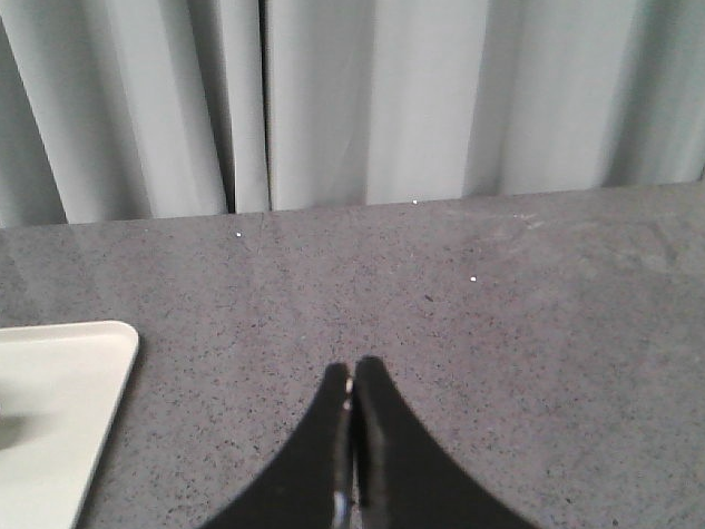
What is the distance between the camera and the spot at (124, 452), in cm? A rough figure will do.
39 cm
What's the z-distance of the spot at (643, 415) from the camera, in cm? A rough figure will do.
40 cm
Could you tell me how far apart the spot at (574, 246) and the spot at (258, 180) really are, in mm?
357 mm
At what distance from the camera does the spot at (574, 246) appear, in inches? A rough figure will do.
23 in
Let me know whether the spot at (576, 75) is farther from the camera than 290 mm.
yes
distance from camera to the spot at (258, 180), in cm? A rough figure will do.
64 cm
